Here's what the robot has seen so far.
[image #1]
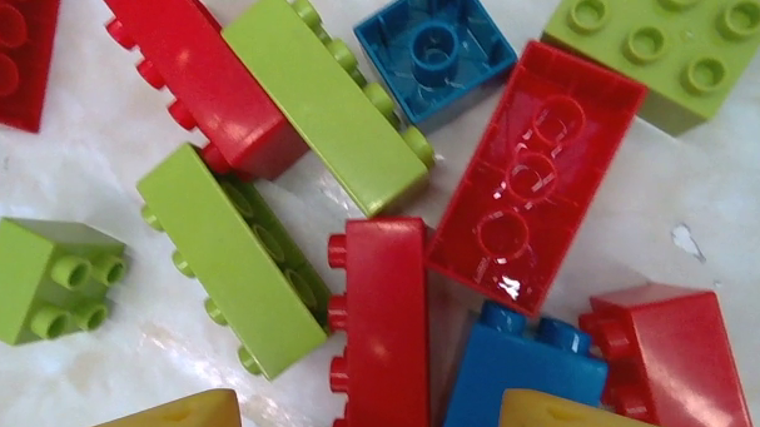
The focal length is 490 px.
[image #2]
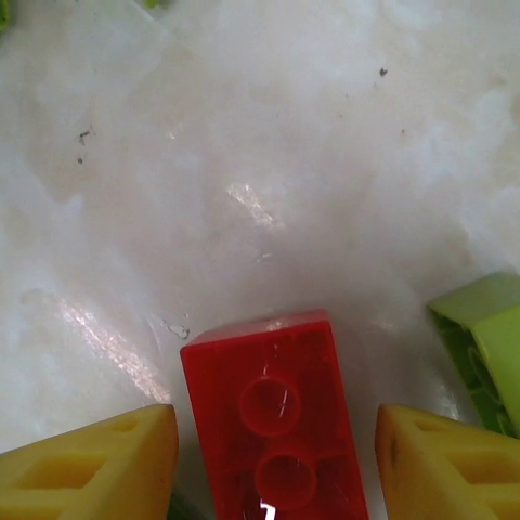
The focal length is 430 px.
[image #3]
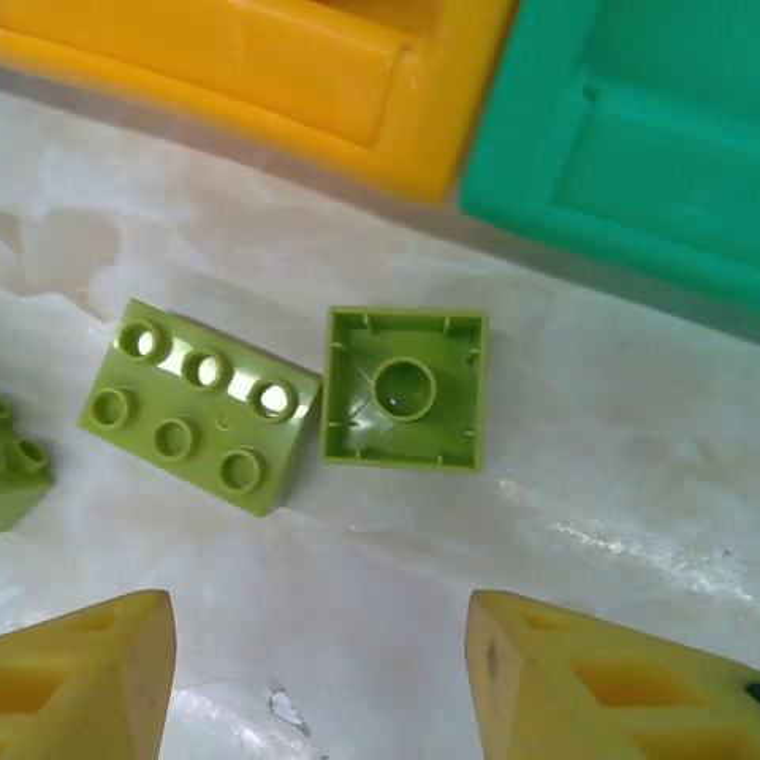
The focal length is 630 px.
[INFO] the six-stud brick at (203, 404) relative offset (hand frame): Left: 0.025 m; up: 0.011 m; forward: 0.050 m.
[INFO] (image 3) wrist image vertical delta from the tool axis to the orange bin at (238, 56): Up: 0.078 m.
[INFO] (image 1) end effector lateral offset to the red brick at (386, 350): Right: 0.004 m.
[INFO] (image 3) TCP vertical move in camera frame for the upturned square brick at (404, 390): Up.
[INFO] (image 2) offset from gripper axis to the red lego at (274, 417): Left: 0.001 m; up: 0.005 m.
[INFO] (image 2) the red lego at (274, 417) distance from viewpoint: 0.089 m.
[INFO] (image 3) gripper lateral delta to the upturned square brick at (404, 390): Right: 0.018 m.
